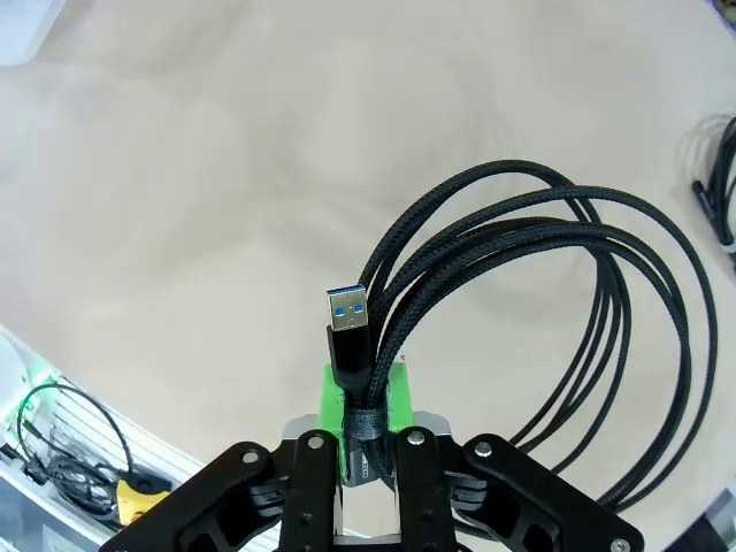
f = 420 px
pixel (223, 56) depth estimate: 23.2 centimeters
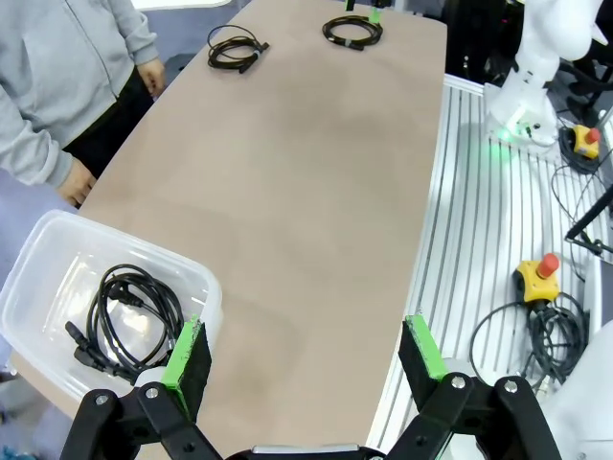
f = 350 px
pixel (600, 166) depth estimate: 75.9 centimeters
